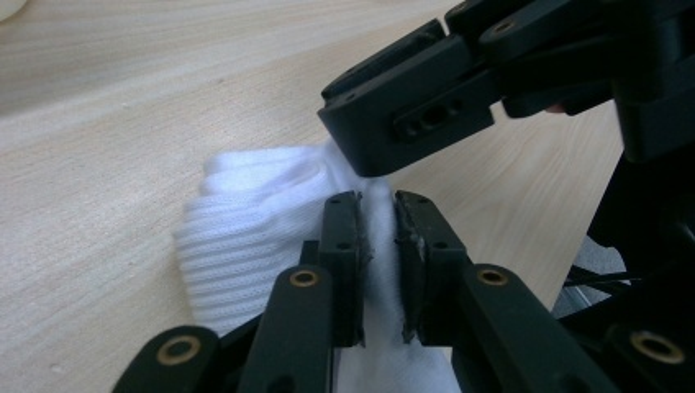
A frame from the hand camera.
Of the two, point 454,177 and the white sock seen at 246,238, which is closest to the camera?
white sock seen at 246,238

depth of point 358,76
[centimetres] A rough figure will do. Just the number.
9

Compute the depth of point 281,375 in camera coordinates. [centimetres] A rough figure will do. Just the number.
5

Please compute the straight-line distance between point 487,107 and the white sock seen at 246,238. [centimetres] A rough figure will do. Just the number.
7

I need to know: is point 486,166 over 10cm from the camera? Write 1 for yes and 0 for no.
1

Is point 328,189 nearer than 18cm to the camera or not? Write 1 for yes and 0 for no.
1

